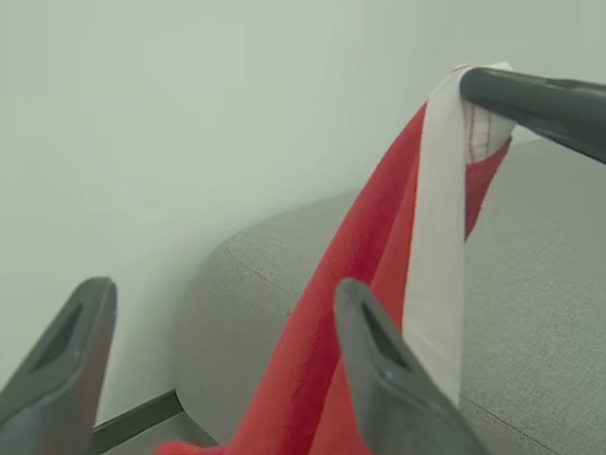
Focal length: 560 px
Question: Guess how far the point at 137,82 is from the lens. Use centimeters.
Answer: 56.0 centimeters.

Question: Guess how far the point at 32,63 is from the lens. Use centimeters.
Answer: 46.9 centimeters.

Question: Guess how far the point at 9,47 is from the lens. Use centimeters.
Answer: 45.0 centimeters.

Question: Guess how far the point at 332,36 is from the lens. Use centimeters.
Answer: 75.8 centimeters.

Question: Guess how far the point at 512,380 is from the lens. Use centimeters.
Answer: 47.4 centimeters.

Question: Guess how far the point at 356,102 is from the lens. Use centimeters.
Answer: 86.2 centimeters.

